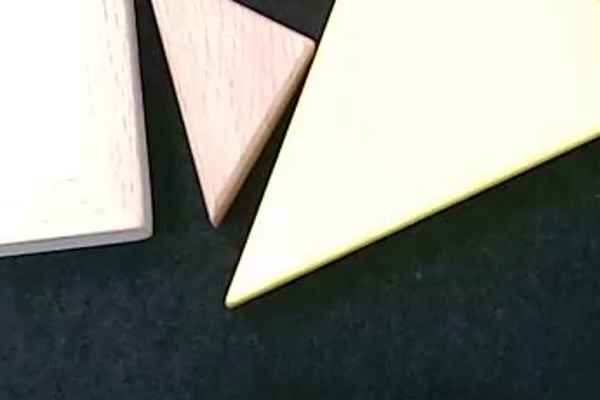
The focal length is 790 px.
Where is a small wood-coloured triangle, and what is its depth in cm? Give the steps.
Location: (220, 75)
Opposite edges: (176, 91), (312, 54)
Apparent size = √((312 − 176)² + (91 − 54)²) = 141 px
Actual size ≈ 2.4 cm
Distance from the camera = focal length × actual size / apparent size = 790 × 2.4 / 141 = 13.4 cm
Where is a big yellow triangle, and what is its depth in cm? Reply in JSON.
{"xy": [454, 112], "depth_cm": 13.0}
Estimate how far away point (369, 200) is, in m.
0.129
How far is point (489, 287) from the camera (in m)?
0.132
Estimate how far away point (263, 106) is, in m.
0.136
